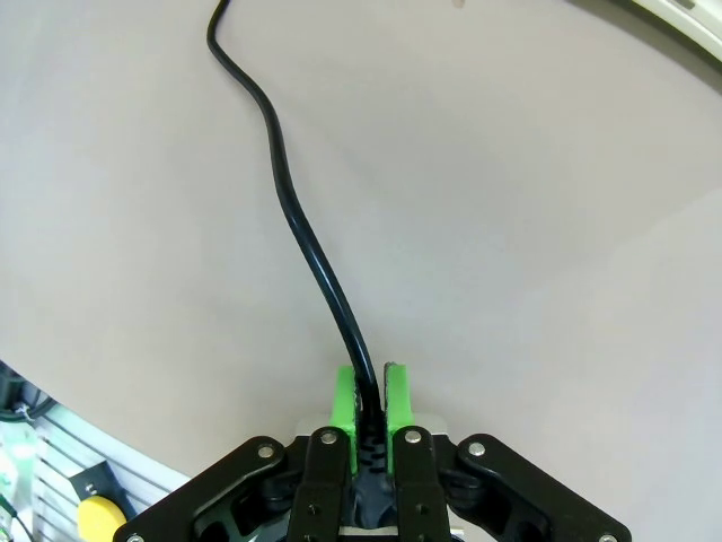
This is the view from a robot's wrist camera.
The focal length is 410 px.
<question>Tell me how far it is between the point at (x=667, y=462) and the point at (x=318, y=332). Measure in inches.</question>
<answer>10 in</answer>
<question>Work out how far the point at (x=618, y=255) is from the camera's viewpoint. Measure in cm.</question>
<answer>22 cm</answer>
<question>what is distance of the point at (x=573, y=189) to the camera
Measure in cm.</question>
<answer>23 cm</answer>
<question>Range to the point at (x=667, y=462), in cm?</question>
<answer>21 cm</answer>
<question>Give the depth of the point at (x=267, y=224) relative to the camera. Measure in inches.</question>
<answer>9 in</answer>
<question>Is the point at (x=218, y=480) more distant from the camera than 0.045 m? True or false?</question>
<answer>true</answer>
